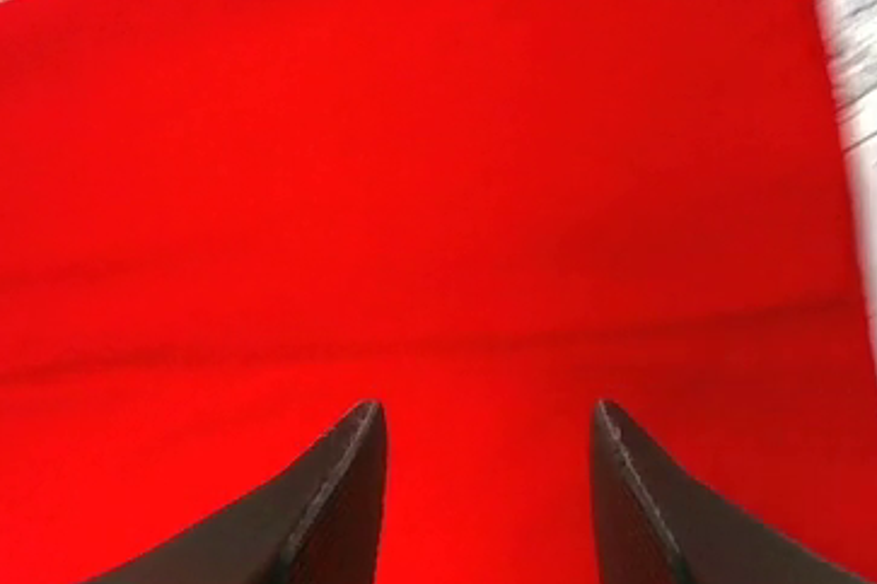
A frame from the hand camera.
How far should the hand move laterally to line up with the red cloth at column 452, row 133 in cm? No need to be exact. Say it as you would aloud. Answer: one centimetre left
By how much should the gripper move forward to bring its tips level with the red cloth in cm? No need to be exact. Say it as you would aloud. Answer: ten centimetres
